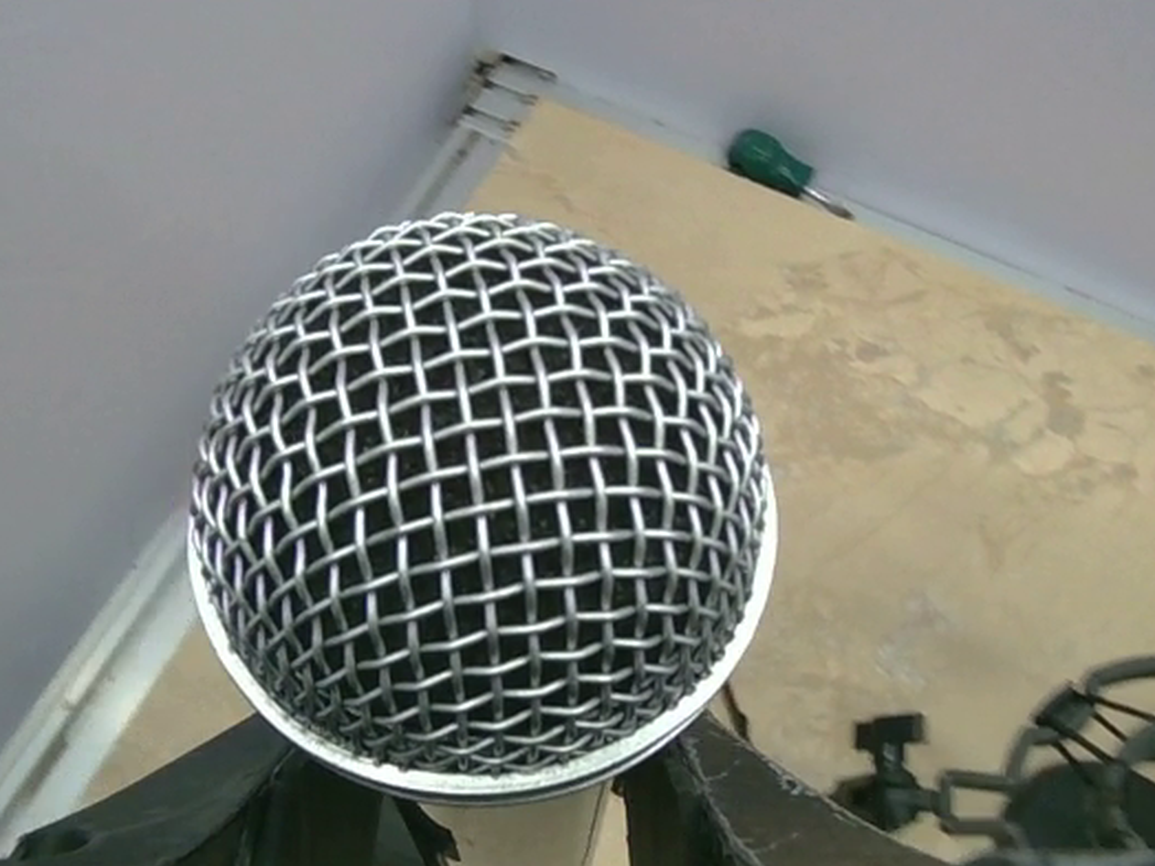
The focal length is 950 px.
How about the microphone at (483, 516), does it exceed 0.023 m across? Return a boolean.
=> true
